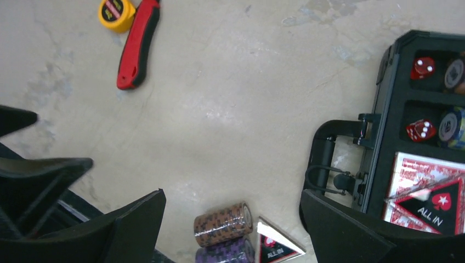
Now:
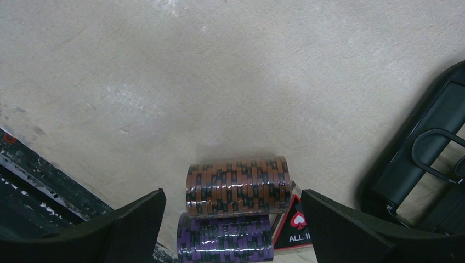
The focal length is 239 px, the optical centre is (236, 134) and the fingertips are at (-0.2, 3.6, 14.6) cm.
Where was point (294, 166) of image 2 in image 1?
[256, 205]
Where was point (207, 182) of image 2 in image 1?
[203, 222]
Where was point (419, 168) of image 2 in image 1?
[319, 190]
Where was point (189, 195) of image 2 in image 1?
[196, 231]
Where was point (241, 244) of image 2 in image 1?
[228, 256]
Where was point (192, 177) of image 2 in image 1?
[196, 221]
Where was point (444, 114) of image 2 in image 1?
[318, 156]
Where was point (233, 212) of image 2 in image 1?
[219, 237]
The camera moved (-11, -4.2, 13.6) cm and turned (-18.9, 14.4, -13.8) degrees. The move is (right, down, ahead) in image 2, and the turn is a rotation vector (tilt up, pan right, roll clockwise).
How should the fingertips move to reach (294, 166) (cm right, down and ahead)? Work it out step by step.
Same point in image 1: (256, 205)
Lens distortion: small
Without the rotation = (256, 205) rotated by (18.9, -14.4, 13.8) degrees = (188, 120)
Parallax in x = 188 - 294 = -106 px
Pixels from centre = 188 - 236 = -48 px
Depth = (focal length · move right - pixels from centre · move ahead) / parallax = (239 · (-11) - (-48) · 13.6) / (-106) = (-2629 - (-652.8)) / (-106) = -1976.2 / (-106) = 18.6 cm
Right of the camera = (x - centre x) · depth / focal length = (294 - 236) · 18.6 / 239 = 4.5 cm
Down from the camera = (y - centre y) · depth / focal length = (166 - 134) · 18.6 / 239 = 2.5 cm
Offset = (right, down, depth) - fingertips = (4.5, 2.5, 18.6) - (-0.2, 3.6, 14.6) = (4.7, -1.1, 4.0) cm
Would closing now pinch that exact spot? no
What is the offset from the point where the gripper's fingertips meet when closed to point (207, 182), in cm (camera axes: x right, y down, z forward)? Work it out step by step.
Same point in image 1: (203, 222)
Lens distortion: small
Without the rotation = (203, 222) rotated by (18.9, -14.4, 13.8) degrees = (131, 125)
Parallax in x = 131 - 207 = -76 px
Pixels from centre = 131 - 236 = -105 px
Depth = (focal length · move right - pixels from centre · move ahead) / parallax = (239 · (-11) - (-105) · 13.6) / (-76) = (-2629 - (-1428)) / (-76) = -1201 / (-76) = 15.8 cm
Right of the camera = (x - centre x) · depth / focal length = (207 - 236) · 15.8 / 239 = -1.9 cm
Down from the camera = (y - centre y) · depth / focal length = (182 - 134) · 15.8 / 239 = 3.2 cm
Offset = (right, down, depth) - fingertips = (-1.9, 3.2, 15.8) - (-0.2, 3.6, 14.6) = (-1.7, -0.4, 1.2) cm
Would closing now pinch that exact spot? maybe
